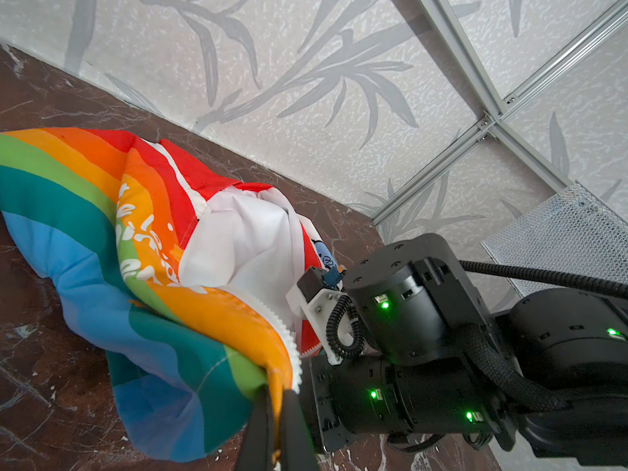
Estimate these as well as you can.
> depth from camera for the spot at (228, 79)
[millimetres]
503 millimetres
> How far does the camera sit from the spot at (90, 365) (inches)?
8.3 inches
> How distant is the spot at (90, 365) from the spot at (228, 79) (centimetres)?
46.3 centimetres
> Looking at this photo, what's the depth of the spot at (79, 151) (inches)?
9.3 inches
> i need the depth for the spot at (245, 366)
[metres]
0.096 metres
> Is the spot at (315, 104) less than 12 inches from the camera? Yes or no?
No
